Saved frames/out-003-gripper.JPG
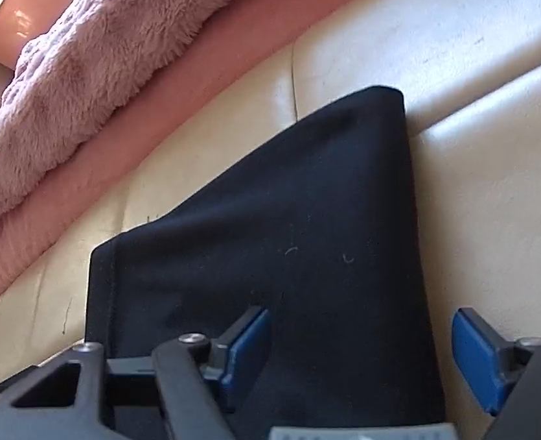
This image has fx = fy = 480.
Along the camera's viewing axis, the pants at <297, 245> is 19.8 cm out.
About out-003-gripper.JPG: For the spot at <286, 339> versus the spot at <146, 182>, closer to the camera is the spot at <286, 339>.
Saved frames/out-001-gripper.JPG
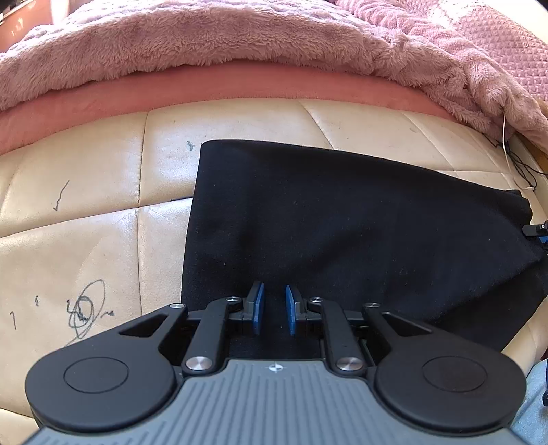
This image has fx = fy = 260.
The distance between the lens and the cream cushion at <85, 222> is 17.6 cm.
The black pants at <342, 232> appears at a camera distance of 18.4 cm.
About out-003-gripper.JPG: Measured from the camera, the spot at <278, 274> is 20.0 cm away.
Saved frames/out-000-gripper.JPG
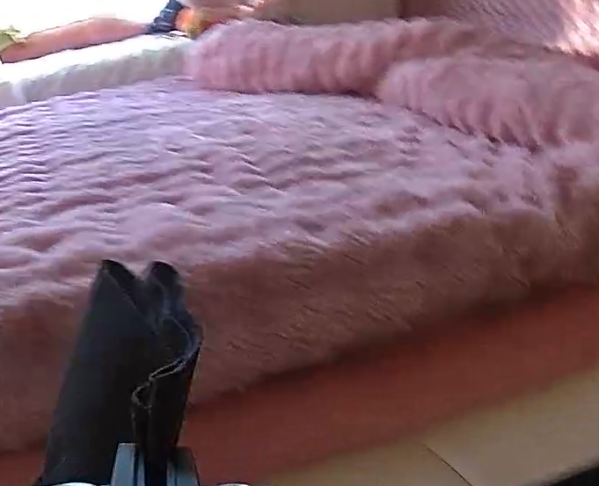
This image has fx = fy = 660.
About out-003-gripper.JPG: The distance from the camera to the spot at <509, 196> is 17.3 cm.
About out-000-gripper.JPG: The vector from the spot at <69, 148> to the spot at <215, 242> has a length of 73.0 cm.
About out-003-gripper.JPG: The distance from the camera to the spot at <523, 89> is 18.7 cm.
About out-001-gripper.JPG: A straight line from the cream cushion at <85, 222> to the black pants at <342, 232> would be 21.3 cm long.
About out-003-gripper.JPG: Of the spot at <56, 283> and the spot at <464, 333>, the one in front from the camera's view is the spot at <464, 333>.
